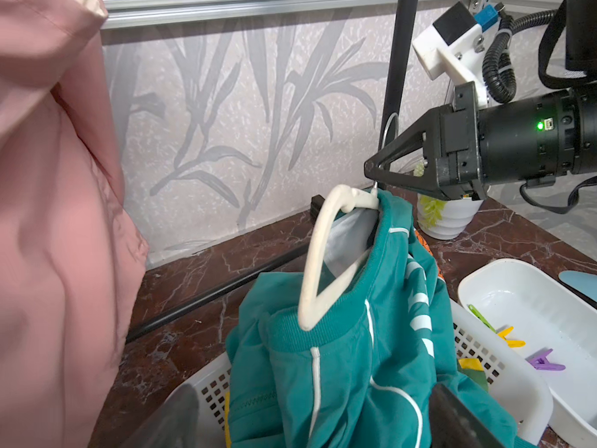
Q1. If the gripper drifted off the smooth pink jacket at (20, 246) and ended up over the teal jacket at (331, 388), which way did it drift, left or right?
A1. right

Q2. Suppose the photo is turned upside down. Does the smooth pink jacket at (20, 246) end up nearer the top than the teal jacket at (331, 388)?
A2. no

